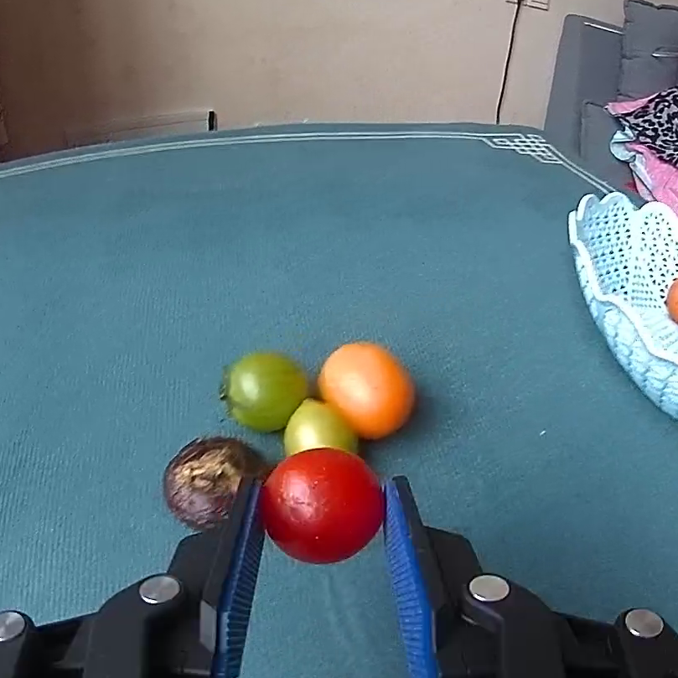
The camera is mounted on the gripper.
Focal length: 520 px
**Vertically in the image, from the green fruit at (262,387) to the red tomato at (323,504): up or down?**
down

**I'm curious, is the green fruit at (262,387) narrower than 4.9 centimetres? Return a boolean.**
true

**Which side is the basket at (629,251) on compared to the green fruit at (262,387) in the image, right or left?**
right

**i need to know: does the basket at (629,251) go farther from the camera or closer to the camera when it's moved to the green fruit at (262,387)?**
closer

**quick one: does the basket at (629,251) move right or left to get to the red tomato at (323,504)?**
left

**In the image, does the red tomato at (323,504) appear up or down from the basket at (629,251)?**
down

